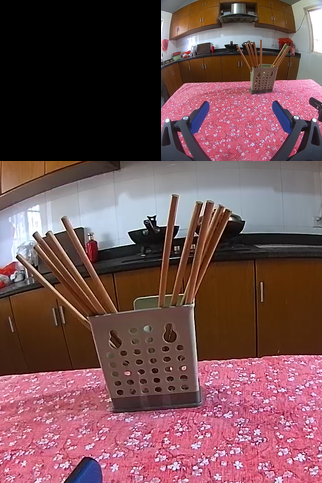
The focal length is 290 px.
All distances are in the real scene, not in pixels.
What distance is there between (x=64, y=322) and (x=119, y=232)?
0.785 meters

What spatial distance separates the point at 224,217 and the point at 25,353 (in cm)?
179.9

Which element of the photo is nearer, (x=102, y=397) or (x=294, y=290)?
(x=102, y=397)

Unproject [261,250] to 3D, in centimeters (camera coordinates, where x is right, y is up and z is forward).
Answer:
(50.1, 38.6, 139.6)

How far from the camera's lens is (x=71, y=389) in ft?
1.526

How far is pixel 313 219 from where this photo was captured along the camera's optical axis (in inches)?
68.60

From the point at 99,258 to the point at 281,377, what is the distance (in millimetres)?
1845

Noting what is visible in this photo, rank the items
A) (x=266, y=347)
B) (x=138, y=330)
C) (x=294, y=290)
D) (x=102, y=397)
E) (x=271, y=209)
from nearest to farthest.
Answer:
(x=138, y=330)
(x=102, y=397)
(x=294, y=290)
(x=266, y=347)
(x=271, y=209)

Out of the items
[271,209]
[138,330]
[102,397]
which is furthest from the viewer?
[271,209]

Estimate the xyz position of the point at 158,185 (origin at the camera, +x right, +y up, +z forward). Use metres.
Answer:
(-0.063, 0.977, 1.877)

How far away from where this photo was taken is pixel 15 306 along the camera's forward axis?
1.673 meters

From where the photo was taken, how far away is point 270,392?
36.8 cm

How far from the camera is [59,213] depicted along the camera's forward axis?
2.046 m

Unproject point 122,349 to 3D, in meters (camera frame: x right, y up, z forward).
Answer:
(-0.048, -0.033, 0.352)

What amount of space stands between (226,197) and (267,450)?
1889mm

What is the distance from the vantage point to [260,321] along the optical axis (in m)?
1.468

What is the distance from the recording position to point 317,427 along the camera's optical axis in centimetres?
27.7

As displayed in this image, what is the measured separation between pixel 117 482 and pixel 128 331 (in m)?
0.172

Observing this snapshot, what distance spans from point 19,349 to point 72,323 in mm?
478

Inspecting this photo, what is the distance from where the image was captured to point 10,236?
2161 mm

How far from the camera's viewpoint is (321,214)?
1.719 meters

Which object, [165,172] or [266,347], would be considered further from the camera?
[165,172]

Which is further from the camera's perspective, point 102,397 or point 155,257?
point 155,257
